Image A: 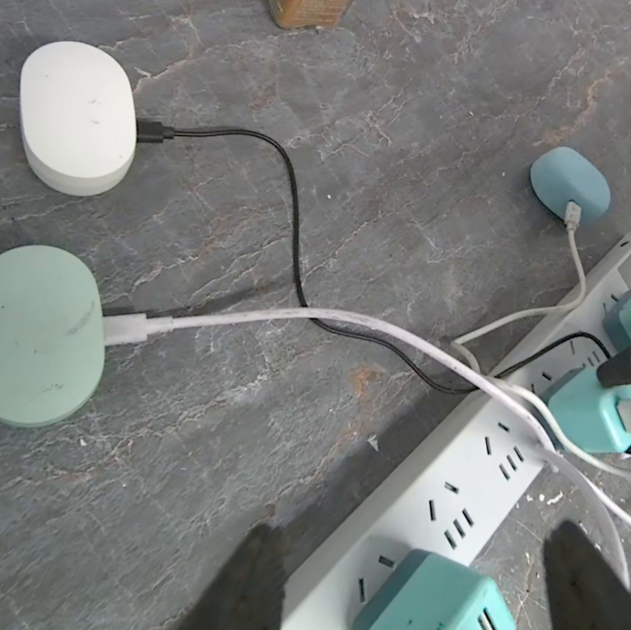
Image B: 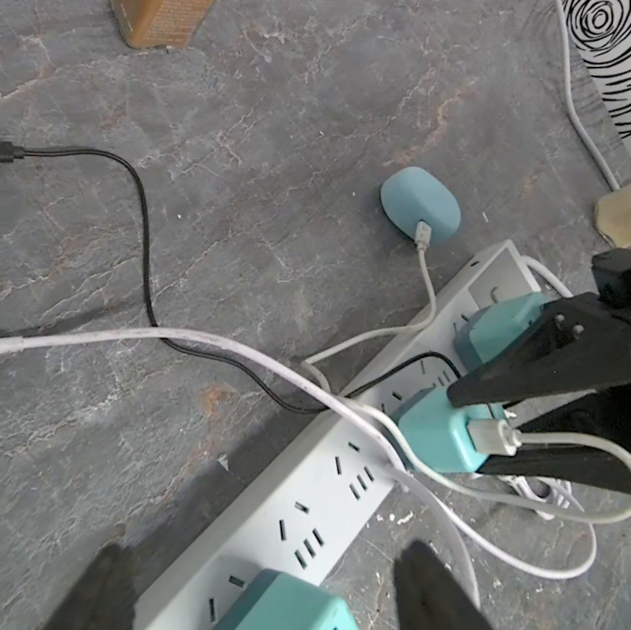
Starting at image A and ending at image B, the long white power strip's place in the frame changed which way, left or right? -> left
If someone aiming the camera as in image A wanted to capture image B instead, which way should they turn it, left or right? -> right
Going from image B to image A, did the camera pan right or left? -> left
